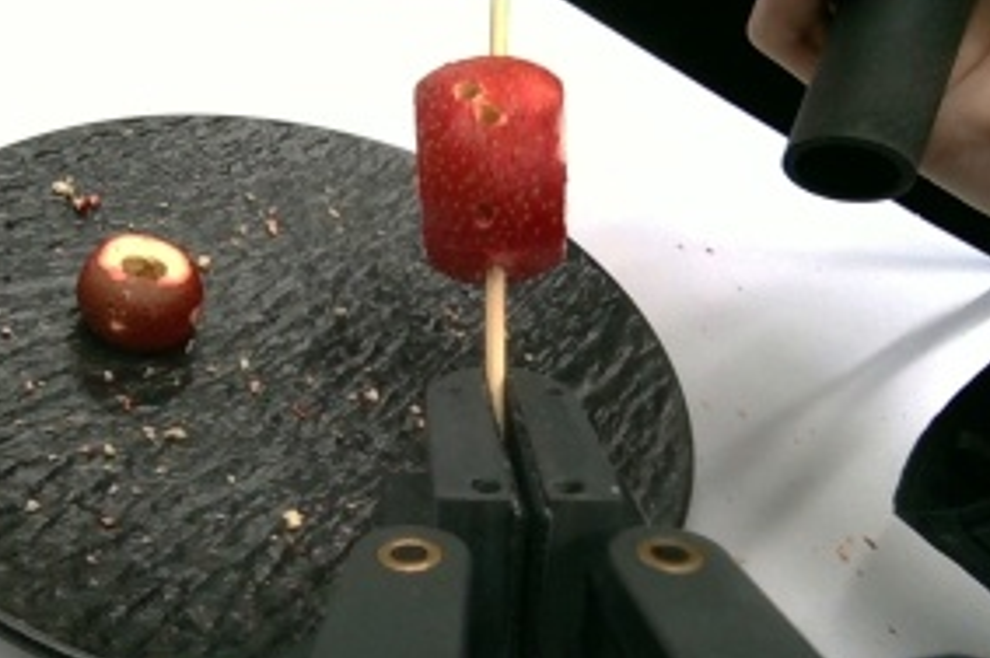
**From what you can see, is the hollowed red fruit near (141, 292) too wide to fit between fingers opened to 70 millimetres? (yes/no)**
no

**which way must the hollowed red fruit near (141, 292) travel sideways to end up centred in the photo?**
right

